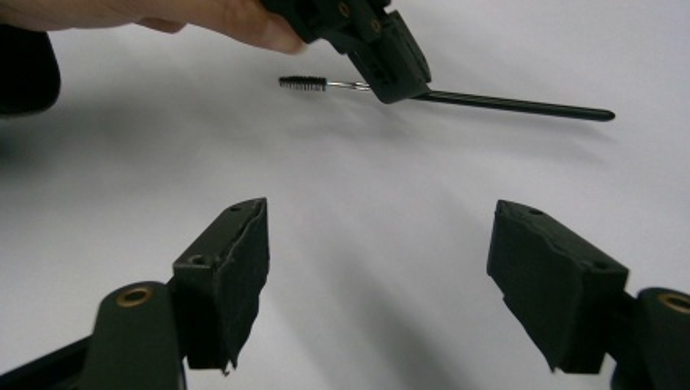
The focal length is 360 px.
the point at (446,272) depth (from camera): 6 inches.
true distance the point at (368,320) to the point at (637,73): 8 inches.
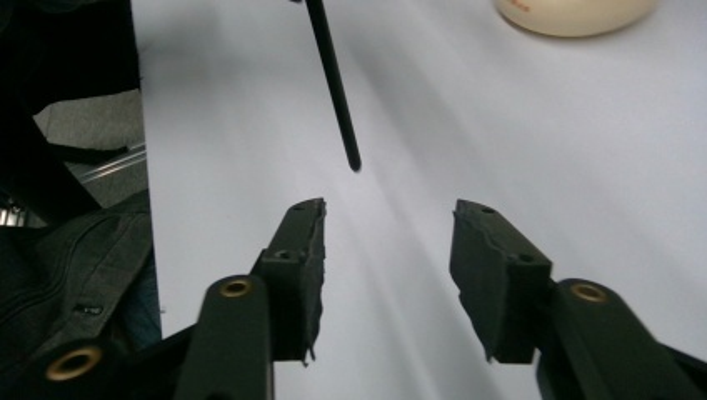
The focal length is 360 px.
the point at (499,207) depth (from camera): 7 inches.
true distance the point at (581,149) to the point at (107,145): 53 inches.
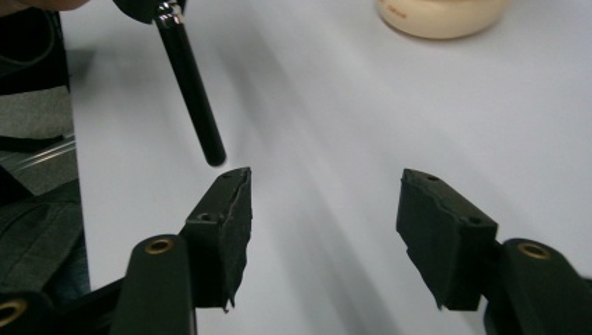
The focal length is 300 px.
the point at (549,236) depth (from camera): 6 inches.
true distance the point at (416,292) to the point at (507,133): 5 inches.
